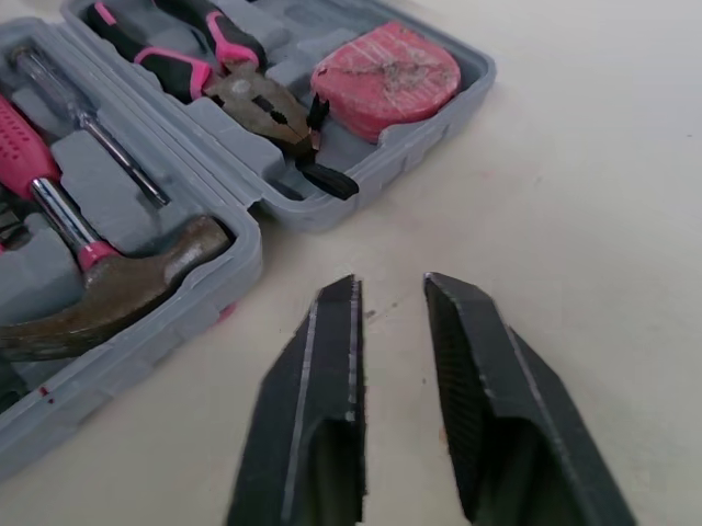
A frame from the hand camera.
Check whether the distance from the camera to point 335,292 is below 6 inches. Yes or no?
Answer:
yes
Need depth of point 472,308 from the camera. Use inches. Just the number.
Answer:
3.0
How far is point 431,78 from me, looking through this camera, in inches? Just the number.
Answer:
7.0
I'd like the distance from the camera to point 34,414. Use inches. Just the number.
Answer:
4.4
Guess how far point 352,285 is from the lens. Use inches. Just the number.
Answer:
3.5
What depth would a depth sensor at the camera report for point 328,224, in inches? Just the number.
Answer:
6.2
What's the z-distance of point 184,37 from the camera, in inches? Just the number.
Answer:
8.2
